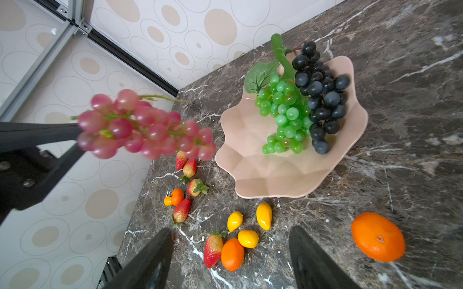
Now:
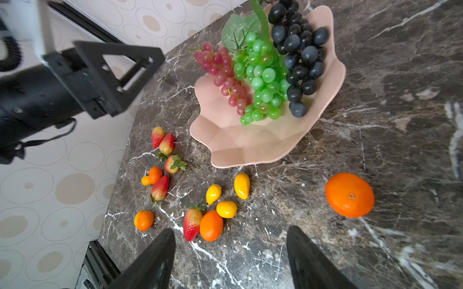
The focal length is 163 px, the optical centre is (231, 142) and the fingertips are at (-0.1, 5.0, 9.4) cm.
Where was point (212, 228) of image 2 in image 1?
[234, 257]
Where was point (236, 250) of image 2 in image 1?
[258, 283]
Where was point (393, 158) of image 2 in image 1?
[423, 202]
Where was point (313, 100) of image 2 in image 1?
[336, 139]
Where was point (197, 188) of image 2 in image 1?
[218, 213]
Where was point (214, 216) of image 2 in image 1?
[236, 245]
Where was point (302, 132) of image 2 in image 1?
[326, 169]
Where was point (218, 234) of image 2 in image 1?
[239, 264]
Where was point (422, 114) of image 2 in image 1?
[450, 160]
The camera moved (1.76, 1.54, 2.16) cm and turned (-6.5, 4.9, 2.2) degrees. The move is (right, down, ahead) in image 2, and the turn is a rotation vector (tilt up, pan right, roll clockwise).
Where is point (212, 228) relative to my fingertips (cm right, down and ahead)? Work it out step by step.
In image 1: (234, 257)
Lens distortion: small
Without the rotation = (234, 257) rotated by (6.5, -4.9, -2.2) degrees = (224, 231)
Shift in x = 224 - 212 = 12 px
Pixels from centre = 224 - 231 = -7 px
Depth = (focal length · move right - pixels from centre · move ahead) / shift = (163 · 1.76 - (-7) · 2.16) / 12 = (286.88 - (-15.12)) / 12 = 302 / 12 = 25.2 cm
Right of the camera ≈ -2.9 cm
Down from the camera ≈ 12.4 cm
Offset = (right, down, depth) - fingertips = (-2.9, 12.4, 25.2) - (-0.1, 5.0, 9.4) = (-2.8, 7.4, 15.8) cm
Between the fingers? no
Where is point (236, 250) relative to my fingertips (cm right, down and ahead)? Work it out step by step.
In image 1: (258, 283)
Lens distortion: small, but non-square pixels can throw off triangulation
Estimated depth ≈ 25.4 cm
Right of the camera ≈ 0.9 cm
Down from the camera ≈ 15.8 cm
Offset = (right, down, depth) - fingertips = (0.9, 15.8, 25.4) - (-0.1, 5.0, 9.4) = (1.0, 10.8, 16.0) cm
Between the fingers? no
